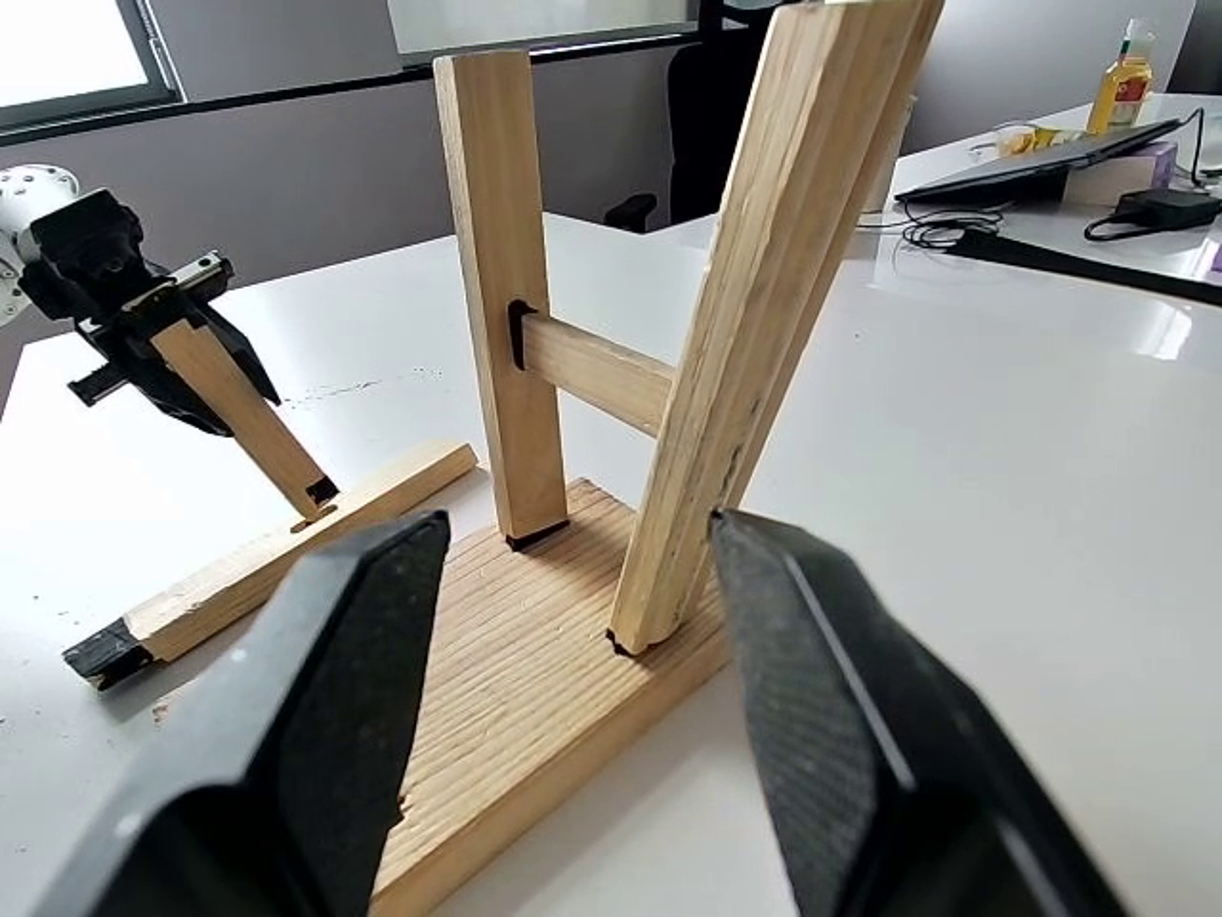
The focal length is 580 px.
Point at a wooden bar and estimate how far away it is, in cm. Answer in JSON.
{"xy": [625, 383], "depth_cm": 20.7}
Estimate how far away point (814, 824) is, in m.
0.066
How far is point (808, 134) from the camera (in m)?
0.120
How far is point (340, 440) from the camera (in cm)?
44.1
